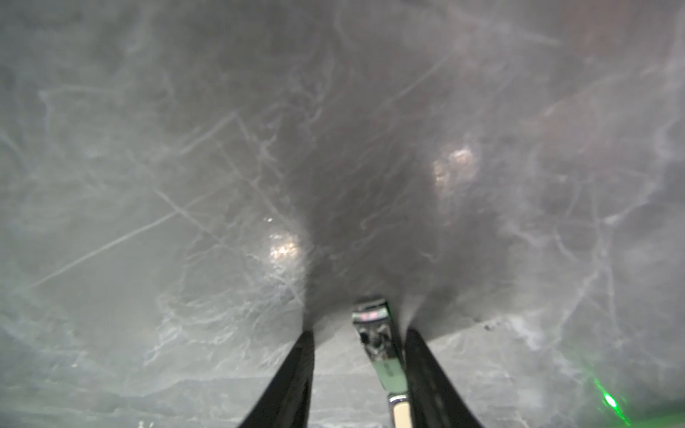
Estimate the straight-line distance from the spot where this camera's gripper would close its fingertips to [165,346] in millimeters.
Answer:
78

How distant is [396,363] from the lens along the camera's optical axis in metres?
0.096

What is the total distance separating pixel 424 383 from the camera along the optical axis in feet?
0.228

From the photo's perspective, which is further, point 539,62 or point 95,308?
point 95,308

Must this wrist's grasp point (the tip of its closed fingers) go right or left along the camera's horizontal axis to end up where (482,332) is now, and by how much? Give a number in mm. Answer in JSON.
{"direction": "right", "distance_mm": 54}

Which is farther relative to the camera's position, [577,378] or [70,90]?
[577,378]

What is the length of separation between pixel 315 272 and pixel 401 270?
0.030 m

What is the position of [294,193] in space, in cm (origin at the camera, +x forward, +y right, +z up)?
(7.1, -1.5, 0.5)

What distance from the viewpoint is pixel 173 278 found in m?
0.086

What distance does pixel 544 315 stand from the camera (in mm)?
92

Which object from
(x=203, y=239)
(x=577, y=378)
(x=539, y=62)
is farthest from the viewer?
(x=577, y=378)

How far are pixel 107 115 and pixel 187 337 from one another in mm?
81

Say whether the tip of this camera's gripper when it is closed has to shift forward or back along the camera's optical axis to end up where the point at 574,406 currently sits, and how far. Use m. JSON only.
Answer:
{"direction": "forward", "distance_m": 0.024}

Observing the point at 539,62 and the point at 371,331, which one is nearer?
the point at 539,62

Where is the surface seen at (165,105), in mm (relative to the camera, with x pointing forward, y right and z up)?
(60, -45, 25)

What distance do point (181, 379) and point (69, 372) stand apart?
0.167 feet

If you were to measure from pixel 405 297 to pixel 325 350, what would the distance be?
4.3 centimetres

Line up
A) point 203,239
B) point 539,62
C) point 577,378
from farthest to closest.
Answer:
1. point 577,378
2. point 203,239
3. point 539,62

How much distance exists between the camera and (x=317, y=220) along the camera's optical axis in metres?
0.075

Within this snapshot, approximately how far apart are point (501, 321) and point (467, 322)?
0.044 feet

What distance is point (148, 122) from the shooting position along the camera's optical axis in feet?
0.203

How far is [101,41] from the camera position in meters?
0.054

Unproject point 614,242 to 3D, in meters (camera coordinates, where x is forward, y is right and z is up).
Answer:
(0.077, 0.087, -0.009)

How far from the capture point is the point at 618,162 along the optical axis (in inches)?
2.59

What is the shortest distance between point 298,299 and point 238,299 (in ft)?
0.074

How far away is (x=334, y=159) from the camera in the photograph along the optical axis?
0.066 metres

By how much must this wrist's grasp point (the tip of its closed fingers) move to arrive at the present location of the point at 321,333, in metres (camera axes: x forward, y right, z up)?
(0.003, -0.011, 0.004)
